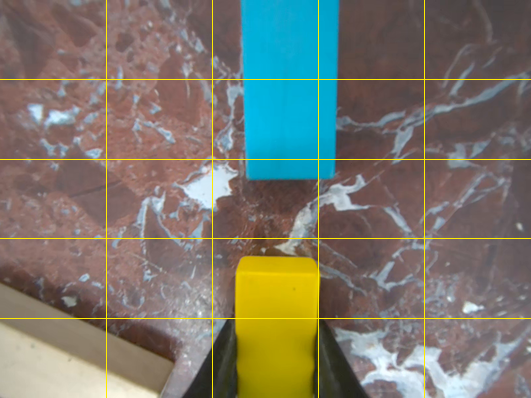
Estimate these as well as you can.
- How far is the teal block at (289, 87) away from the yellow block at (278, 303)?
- 6.8 centimeters
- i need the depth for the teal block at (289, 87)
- 6.9 centimeters
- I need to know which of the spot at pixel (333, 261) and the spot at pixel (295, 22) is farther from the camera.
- the spot at pixel (333, 261)
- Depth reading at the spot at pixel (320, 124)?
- 7.0 centimeters
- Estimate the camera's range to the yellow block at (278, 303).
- 8.0 centimeters
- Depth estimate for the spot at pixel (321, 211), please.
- 8.9 centimeters
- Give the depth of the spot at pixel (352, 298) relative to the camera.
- 9.4 centimeters
